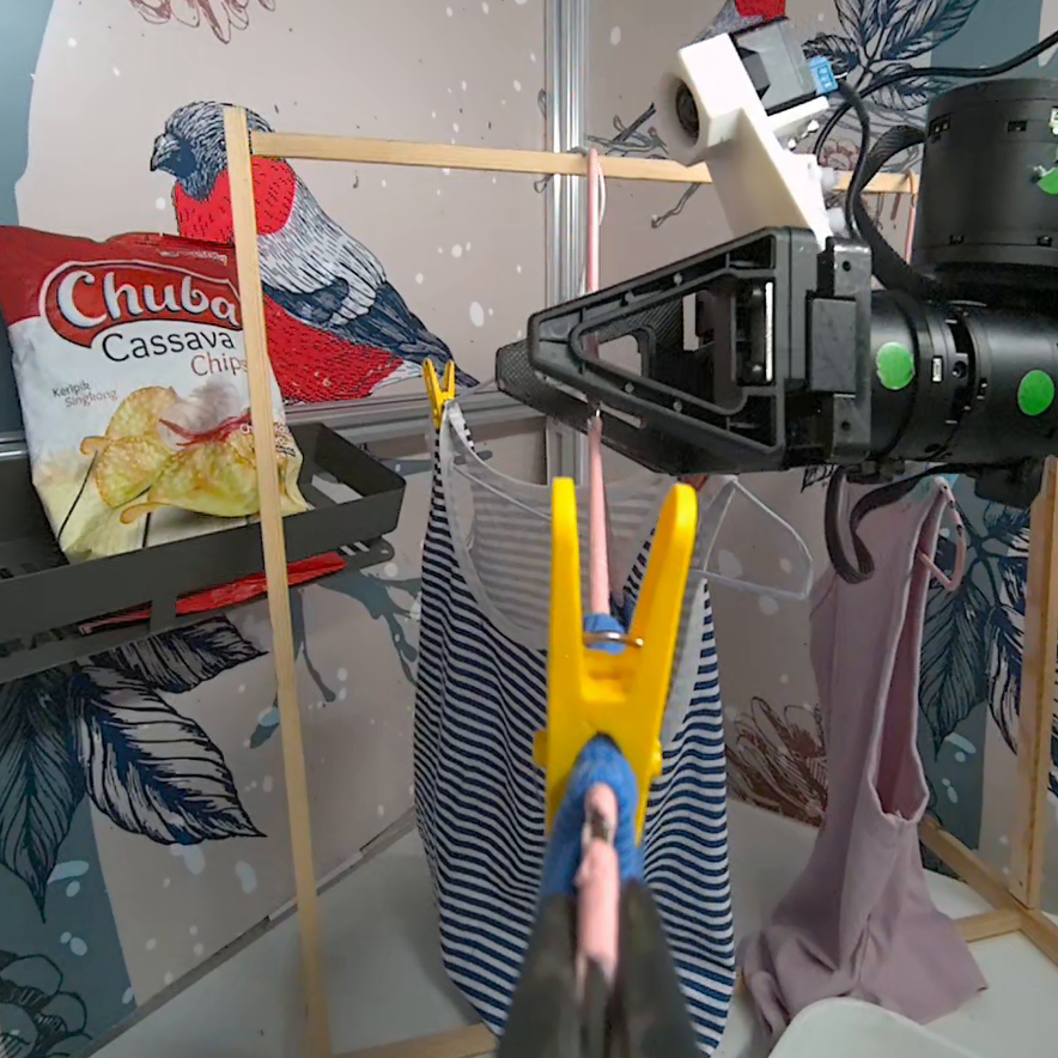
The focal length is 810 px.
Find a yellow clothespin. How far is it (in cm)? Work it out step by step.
Location: (616, 685)
Opposite edges: (550, 654), (673, 663)
Apparent span = √((673 − 550)² + (663 − 654)²) = 123 px
Actual span ≈ 1.6 cm
Depth = focal length × actual span ÷ apparent span = 810 × 1.6 ÷ 123 = 10.5 cm
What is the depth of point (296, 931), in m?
0.708
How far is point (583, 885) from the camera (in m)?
0.084
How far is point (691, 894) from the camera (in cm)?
53.2
